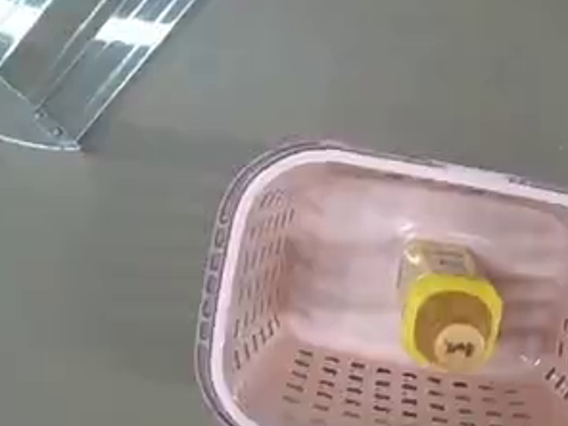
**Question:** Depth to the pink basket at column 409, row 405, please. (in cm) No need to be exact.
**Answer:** Its depth is about 52 centimetres.

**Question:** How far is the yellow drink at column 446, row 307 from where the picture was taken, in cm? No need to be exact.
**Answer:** The yellow drink at column 446, row 307 sits about 44 centimetres away.

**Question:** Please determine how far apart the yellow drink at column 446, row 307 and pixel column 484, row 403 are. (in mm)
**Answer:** They're about 139 millimetres apart.

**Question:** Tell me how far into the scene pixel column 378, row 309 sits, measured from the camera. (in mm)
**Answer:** 629 millimetres, roughly.

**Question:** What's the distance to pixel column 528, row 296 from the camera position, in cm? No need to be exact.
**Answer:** 61 centimetres.

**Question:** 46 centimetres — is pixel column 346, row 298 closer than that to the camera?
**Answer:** Nope.

